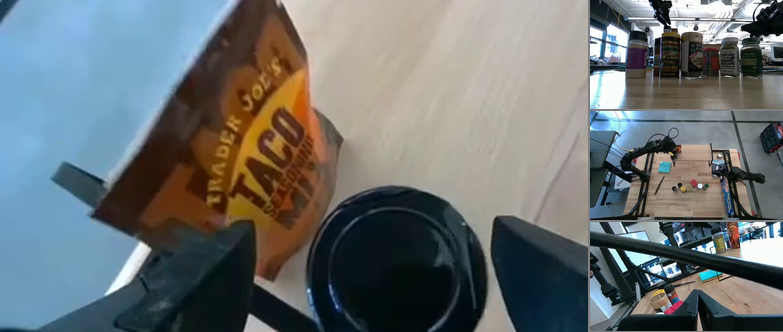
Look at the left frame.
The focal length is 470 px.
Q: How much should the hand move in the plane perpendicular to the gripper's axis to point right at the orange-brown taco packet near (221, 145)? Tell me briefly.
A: That's 4 centimetres to the left and 1 centimetre up.
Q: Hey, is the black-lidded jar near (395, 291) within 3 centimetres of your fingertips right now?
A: yep
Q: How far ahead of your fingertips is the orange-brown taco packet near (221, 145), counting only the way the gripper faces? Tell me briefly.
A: The orange-brown taco packet near (221, 145) is 3 centimetres ahead.
